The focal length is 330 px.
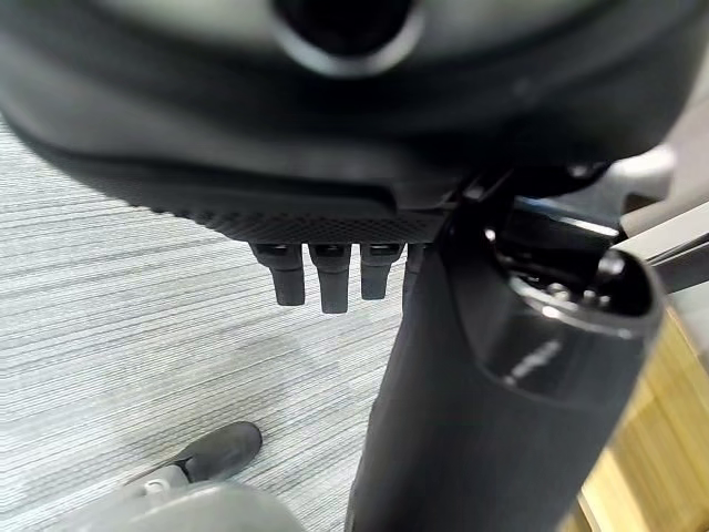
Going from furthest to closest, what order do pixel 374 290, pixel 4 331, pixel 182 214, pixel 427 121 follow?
pixel 4 331
pixel 374 290
pixel 182 214
pixel 427 121

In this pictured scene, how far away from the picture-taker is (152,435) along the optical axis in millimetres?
458

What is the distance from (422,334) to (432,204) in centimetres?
2.6

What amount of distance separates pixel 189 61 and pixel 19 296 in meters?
0.60

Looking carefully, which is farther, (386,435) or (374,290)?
(374,290)

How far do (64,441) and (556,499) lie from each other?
58.0cm

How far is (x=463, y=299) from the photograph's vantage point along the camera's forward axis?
5.8 cm

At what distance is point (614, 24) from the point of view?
39mm

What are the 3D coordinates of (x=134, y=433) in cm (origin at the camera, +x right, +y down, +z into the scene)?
(-31.7, 20.8, 45.1)

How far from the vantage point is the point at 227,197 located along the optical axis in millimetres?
61

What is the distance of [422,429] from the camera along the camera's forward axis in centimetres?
6.5

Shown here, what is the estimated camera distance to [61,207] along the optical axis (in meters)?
0.48

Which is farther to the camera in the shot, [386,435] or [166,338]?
[166,338]

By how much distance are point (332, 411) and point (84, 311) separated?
1.270 feet

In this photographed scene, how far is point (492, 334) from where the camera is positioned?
0.05 metres

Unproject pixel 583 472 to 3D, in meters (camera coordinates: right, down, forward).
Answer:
(0.039, 0.035, 0.060)

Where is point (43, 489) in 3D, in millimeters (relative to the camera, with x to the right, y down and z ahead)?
(-402, 259, 403)

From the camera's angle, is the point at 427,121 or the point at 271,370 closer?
the point at 427,121

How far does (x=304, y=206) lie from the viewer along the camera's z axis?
0.07 metres

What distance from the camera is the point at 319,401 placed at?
551 mm

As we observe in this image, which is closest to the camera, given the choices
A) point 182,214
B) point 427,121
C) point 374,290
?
point 427,121

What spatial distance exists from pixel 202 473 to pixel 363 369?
281mm

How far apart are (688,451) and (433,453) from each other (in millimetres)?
568
